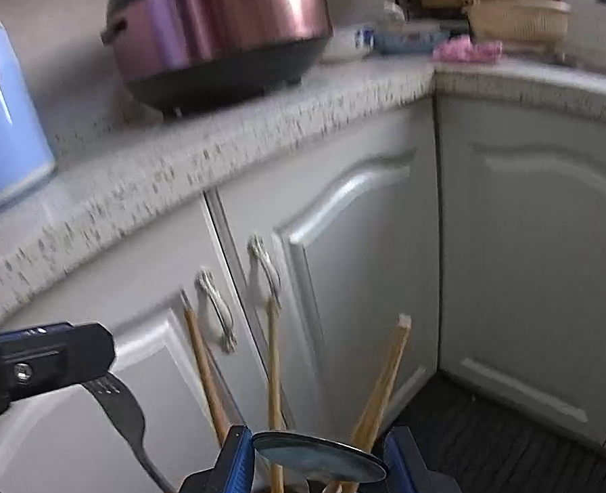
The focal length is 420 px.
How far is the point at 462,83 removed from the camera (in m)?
0.579

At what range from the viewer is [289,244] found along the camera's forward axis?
1.646 ft

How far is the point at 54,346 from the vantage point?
10.6 centimetres

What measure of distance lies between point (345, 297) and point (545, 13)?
2.329 feet

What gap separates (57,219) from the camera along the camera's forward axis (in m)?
0.288

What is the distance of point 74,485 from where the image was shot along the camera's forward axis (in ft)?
1.114

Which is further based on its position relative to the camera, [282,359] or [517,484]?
[517,484]

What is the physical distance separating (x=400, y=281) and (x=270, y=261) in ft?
1.070

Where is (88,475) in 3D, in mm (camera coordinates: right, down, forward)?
(-233, 230, 353)

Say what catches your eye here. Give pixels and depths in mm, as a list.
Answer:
- fork (124, 414): 138 mm
- spoon (318, 456): 106 mm

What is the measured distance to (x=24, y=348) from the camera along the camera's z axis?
3.77 inches

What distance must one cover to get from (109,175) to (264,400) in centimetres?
35.1

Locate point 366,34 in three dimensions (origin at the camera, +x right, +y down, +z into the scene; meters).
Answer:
(0.126, -0.447, 0.785)

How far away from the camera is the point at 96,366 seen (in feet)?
0.401

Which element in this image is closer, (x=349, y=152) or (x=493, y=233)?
(x=349, y=152)

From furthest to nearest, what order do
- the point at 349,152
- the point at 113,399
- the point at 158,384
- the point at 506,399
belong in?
the point at 506,399
the point at 349,152
the point at 158,384
the point at 113,399

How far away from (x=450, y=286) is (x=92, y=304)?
0.698m

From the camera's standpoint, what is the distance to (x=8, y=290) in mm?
260
